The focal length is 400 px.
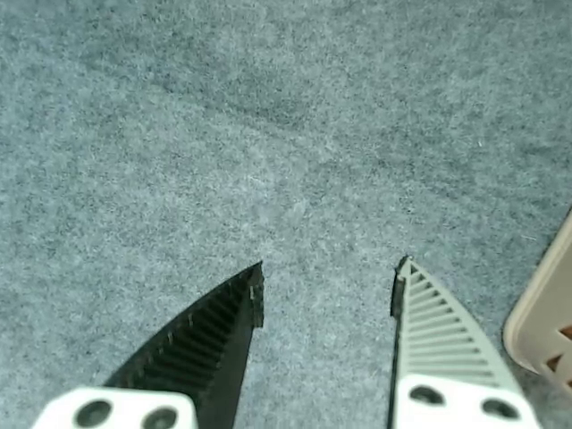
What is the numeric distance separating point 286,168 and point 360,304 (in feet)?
0.246

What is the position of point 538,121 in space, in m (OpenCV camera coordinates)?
(0.114, -0.042, 0.182)

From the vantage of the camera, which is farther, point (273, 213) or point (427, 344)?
point (273, 213)

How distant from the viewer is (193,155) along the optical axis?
0.191 metres

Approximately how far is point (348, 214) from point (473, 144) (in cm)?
6.5

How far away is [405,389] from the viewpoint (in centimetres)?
7.7

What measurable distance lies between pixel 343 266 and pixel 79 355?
0.467 ft

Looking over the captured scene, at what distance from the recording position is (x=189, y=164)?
0.191m

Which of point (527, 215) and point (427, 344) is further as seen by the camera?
point (527, 215)

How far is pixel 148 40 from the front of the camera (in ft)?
0.603

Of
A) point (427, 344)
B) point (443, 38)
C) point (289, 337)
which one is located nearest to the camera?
point (427, 344)

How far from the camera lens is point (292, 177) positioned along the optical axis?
0.190 m

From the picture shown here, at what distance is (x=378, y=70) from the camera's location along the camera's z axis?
181 millimetres

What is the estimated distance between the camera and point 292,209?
192 millimetres

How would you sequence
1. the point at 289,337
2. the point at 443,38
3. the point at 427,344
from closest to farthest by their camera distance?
the point at 427,344
the point at 443,38
the point at 289,337

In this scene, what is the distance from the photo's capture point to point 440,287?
11.4 centimetres

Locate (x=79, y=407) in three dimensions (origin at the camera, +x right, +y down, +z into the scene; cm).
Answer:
(-3.6, 3.4, 7.0)

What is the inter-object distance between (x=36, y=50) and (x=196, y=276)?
0.423ft

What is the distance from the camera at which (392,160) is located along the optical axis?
0.613 feet

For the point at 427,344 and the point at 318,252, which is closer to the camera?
the point at 427,344

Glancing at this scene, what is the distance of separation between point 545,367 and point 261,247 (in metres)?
0.132

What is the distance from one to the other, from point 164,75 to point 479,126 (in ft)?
0.477

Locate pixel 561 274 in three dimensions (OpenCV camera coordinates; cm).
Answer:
(12.3, 2.7, 18.0)
